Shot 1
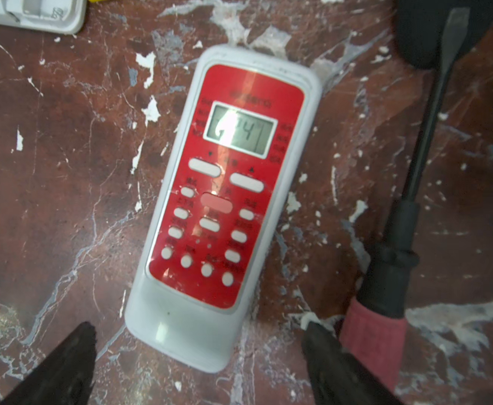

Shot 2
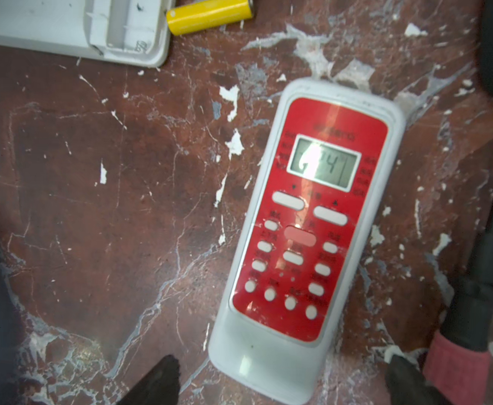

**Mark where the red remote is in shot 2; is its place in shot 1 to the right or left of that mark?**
Left

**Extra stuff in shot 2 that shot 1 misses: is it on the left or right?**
Left

